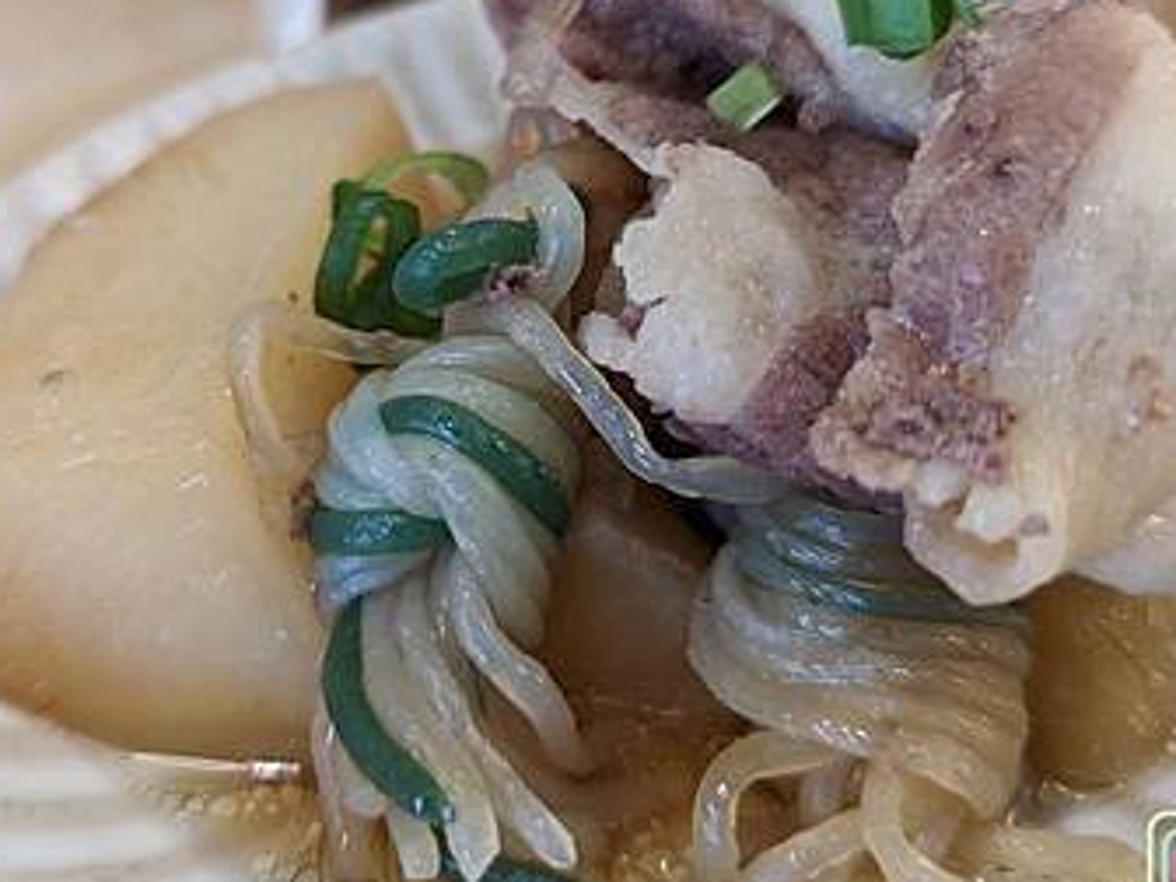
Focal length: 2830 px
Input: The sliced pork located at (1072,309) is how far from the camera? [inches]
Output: 8.7
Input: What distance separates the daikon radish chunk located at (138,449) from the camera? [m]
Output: 0.258
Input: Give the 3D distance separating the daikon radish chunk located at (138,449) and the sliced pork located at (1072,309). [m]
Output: 0.087
